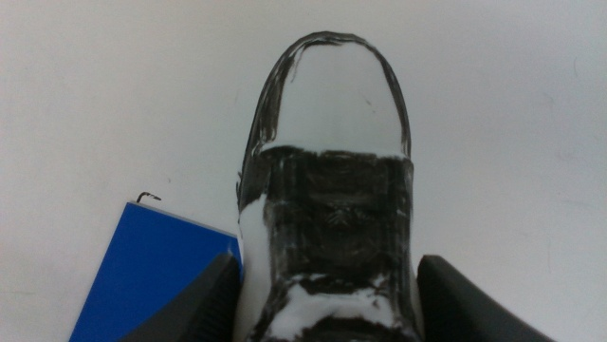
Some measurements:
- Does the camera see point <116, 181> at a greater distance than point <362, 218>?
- Yes.
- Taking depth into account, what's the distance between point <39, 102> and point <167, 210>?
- ~4 inches.
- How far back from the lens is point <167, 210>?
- ~10 inches.
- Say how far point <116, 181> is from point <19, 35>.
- ~5 inches.
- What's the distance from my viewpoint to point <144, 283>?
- ~10 inches.
